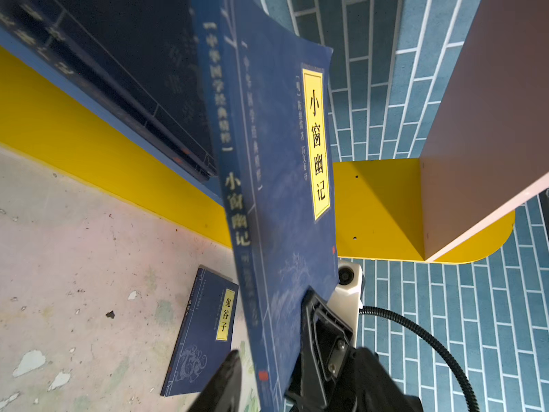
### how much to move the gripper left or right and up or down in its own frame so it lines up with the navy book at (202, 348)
Left 176 mm / down 298 mm.

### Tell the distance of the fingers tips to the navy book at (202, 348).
Roughly 409 mm.

